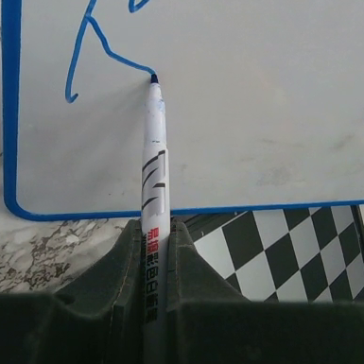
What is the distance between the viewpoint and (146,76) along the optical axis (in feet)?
0.49

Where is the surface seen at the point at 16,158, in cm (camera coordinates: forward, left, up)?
(15.7, 7.1, 1.0)

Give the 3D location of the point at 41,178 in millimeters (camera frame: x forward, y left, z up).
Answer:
(172, 66, 2)

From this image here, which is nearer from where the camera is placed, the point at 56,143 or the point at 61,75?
the point at 61,75

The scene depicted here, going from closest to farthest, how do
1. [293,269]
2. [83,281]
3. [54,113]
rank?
1. [83,281]
2. [54,113]
3. [293,269]

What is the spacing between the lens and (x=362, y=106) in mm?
206

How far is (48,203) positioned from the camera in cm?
18.8

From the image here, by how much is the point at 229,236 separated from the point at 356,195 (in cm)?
11.1

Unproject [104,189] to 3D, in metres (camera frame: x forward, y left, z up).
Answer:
(0.195, 0.041, -0.004)

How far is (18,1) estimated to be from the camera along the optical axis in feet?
0.36

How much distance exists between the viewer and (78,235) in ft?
0.72

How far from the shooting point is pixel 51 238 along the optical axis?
8.25 inches

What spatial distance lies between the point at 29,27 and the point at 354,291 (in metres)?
0.38

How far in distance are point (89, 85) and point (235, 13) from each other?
0.203ft

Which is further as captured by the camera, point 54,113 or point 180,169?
point 180,169

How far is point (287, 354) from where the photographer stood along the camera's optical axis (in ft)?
0.10

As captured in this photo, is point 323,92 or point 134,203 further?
point 134,203

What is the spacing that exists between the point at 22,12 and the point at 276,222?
24.4cm

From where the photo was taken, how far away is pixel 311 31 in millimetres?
156

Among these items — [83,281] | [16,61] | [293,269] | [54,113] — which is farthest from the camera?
[293,269]

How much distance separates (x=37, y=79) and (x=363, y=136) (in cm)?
19.2

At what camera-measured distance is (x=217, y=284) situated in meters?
0.08

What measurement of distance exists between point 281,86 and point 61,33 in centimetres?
10.2
